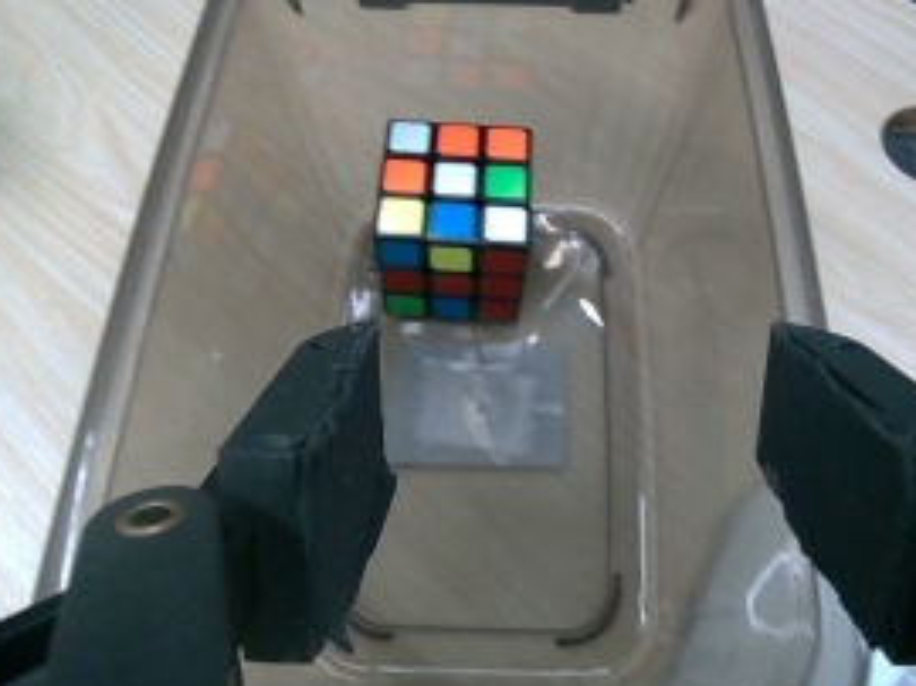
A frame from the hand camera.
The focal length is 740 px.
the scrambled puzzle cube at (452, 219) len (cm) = 7.6
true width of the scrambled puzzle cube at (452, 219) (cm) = 5.4
